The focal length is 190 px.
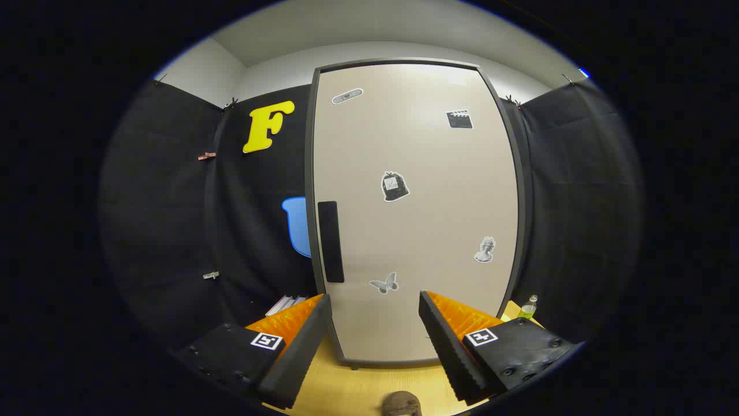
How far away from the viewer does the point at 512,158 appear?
9.54 inches

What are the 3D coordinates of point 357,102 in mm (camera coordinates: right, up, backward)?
(-30, 226, -274)

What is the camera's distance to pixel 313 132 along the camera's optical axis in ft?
0.945

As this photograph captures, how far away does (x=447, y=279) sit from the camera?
27.8cm

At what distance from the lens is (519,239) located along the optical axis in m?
0.249

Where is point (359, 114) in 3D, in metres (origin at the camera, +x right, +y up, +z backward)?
(-0.026, 0.196, -0.276)

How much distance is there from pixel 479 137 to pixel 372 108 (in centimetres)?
18.7

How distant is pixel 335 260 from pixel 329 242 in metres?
0.036

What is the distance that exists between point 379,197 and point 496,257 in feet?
0.740

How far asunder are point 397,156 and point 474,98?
0.679 ft

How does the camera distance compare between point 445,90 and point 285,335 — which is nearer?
point 285,335

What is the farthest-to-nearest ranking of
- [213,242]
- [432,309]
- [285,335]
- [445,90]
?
[213,242] → [445,90] → [432,309] → [285,335]

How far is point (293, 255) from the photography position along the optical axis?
748 mm

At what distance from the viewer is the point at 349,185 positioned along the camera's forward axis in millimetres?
285

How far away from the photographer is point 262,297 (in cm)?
73.5

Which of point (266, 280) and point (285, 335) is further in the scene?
point (266, 280)

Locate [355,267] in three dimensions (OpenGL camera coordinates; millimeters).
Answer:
(-31, -96, -293)

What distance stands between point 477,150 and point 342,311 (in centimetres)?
39.3

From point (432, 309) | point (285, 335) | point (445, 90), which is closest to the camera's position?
point (285, 335)

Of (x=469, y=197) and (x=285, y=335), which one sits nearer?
(x=285, y=335)

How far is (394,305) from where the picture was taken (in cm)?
29.2

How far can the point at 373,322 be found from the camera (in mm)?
300

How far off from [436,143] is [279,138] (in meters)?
0.736
